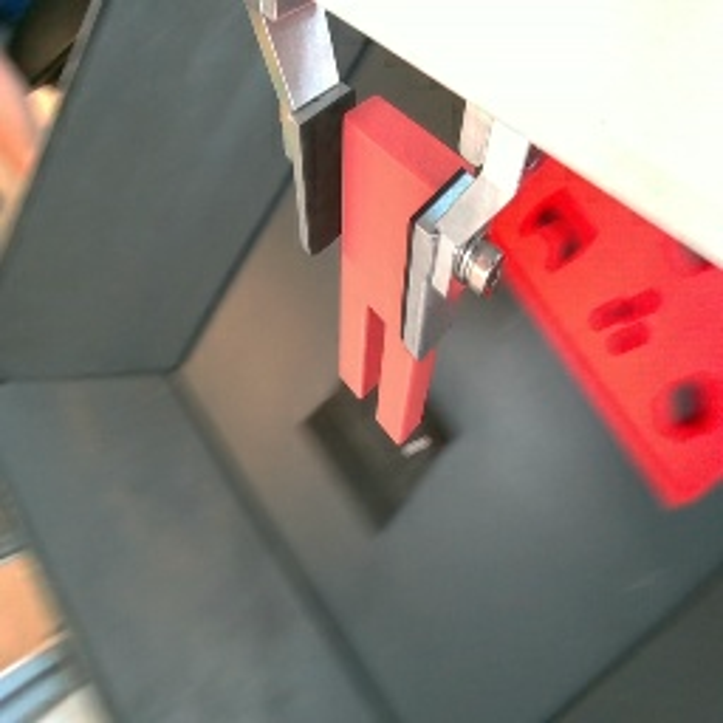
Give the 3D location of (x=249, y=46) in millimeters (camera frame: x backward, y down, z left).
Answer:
(-443, -240, 105)

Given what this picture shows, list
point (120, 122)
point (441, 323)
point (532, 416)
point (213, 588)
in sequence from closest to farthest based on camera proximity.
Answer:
point (441, 323) < point (532, 416) < point (120, 122) < point (213, 588)

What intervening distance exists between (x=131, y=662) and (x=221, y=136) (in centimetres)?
42.6

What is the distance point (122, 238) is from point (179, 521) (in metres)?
0.25

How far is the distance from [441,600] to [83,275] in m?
0.48

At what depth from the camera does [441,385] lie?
45.0 cm

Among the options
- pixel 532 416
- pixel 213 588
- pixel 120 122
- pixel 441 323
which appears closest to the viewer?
pixel 441 323

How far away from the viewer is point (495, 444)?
17.01 inches

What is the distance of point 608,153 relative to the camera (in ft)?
0.22

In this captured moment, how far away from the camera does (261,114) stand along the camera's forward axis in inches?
18.52

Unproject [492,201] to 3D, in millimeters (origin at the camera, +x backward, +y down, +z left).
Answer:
(-103, -28, -33)

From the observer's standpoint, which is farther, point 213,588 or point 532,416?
point 213,588

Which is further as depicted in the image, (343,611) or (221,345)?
(221,345)

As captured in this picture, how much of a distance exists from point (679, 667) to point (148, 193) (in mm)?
604

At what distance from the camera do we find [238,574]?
0.50 metres

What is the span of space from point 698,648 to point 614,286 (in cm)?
23.0

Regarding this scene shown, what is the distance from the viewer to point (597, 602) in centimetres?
40.3

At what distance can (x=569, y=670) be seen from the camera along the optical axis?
41.3 centimetres

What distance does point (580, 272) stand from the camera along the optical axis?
354 mm

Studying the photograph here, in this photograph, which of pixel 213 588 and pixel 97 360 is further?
pixel 97 360

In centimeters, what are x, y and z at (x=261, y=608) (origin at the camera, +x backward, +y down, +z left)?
(-49.4, 20.9, 10.4)

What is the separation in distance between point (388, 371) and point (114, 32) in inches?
16.53

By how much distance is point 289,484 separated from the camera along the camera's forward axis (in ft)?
1.71
